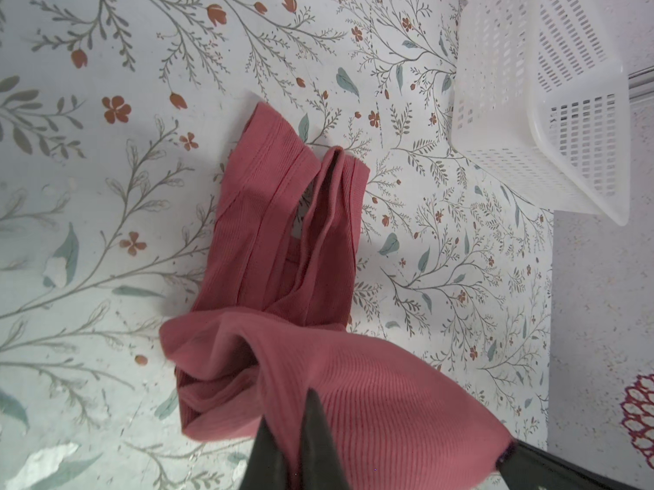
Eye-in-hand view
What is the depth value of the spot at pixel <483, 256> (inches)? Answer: Approximately 17.5in.
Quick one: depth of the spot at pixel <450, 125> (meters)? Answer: Somewhere near 0.404m.
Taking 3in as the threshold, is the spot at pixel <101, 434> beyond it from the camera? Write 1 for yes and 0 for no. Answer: 1
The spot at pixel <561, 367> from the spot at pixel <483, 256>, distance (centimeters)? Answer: approx 34.2cm
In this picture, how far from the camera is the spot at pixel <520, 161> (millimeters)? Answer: That's 368mm.
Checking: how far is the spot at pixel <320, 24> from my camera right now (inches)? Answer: About 10.8in.
